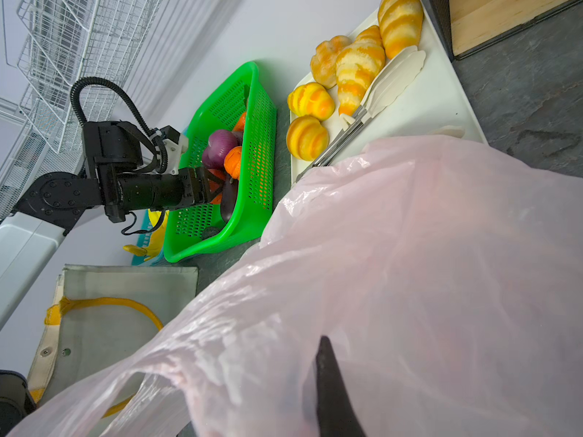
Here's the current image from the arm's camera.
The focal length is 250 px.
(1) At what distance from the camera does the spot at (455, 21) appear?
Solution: Roughly 0.271 meters
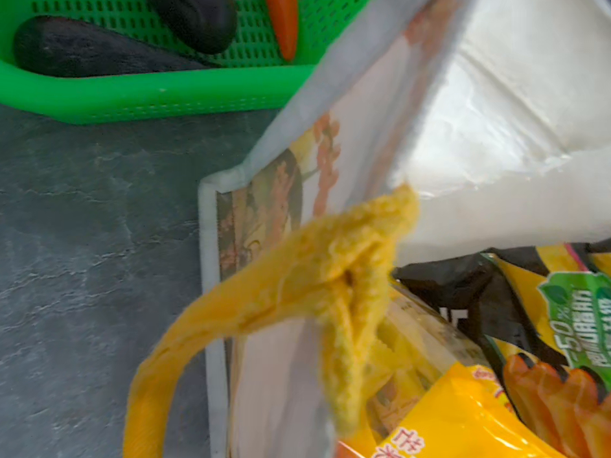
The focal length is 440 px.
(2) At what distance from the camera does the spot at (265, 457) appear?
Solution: Roughly 0.084 meters
